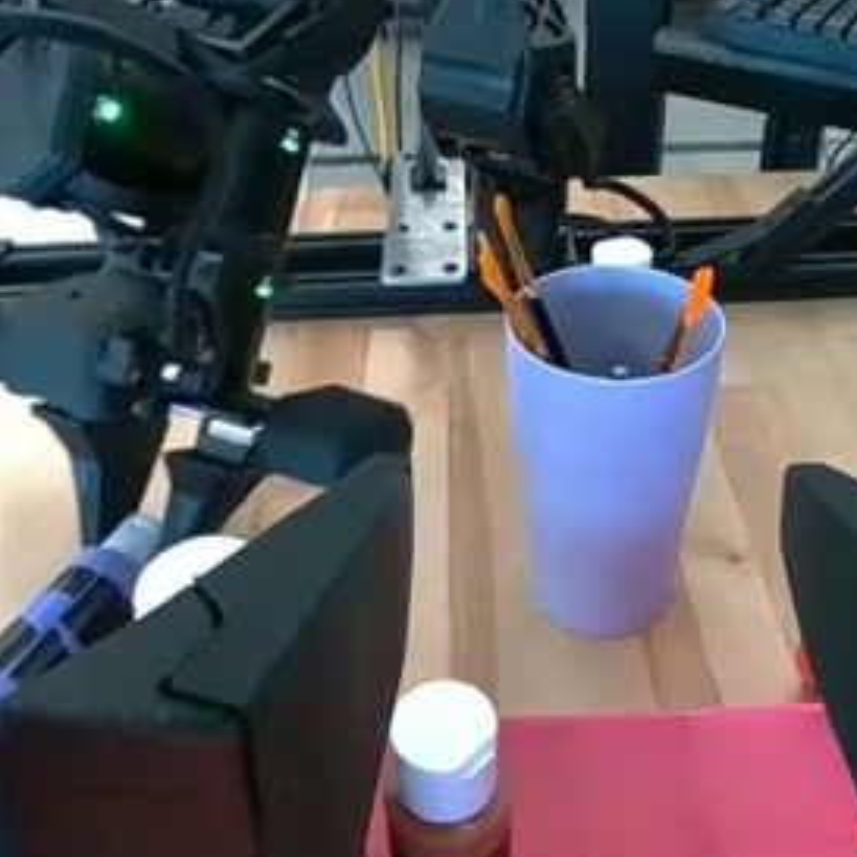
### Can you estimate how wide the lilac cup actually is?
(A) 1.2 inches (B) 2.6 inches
B

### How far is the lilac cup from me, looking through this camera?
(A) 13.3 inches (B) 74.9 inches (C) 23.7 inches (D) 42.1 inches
A

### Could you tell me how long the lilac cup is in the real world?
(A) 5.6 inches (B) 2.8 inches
A

